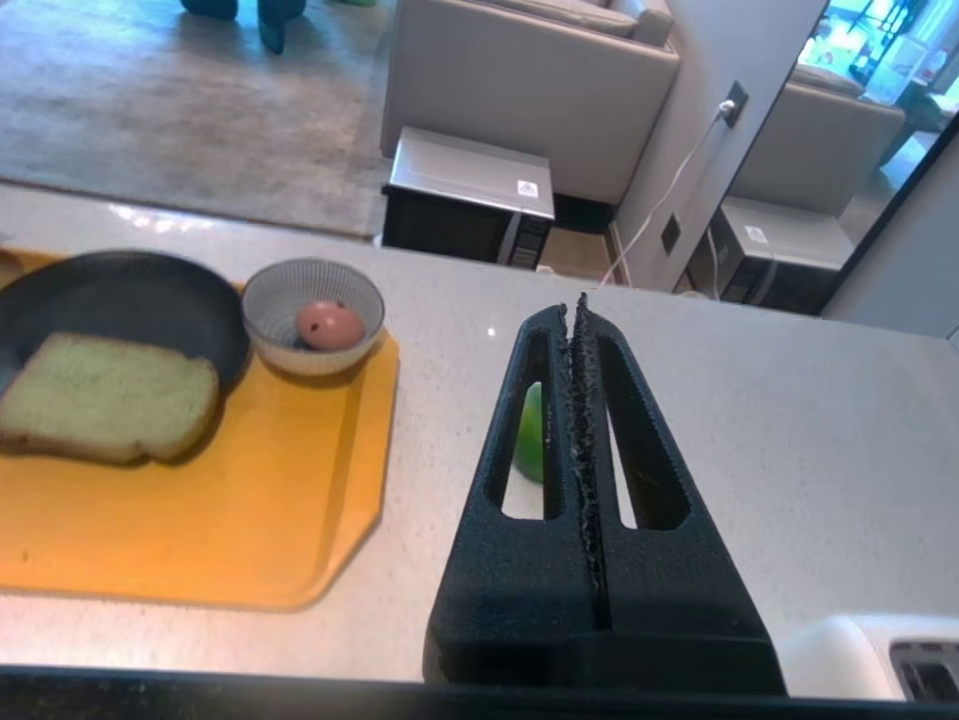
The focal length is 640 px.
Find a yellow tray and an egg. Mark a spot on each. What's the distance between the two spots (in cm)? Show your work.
Yellow tray: at (234, 528), depth ≈ 45.0 cm
Egg: at (331, 328), depth ≈ 54.2 cm
Gap across the image ≈ 15.2 cm
Depth gap = 54.2 - 45.0 = 9.2 cm
Distance = √(gap across the image² + depth gap²) = √(15.2² + 9.2²) = 17.8 cm
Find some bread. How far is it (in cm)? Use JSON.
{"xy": [109, 401], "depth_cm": 45.5}
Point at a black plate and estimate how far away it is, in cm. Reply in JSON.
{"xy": [149, 298], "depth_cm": 54.9}
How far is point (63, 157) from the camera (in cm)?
189.7
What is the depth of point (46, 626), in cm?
38.2
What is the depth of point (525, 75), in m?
1.960
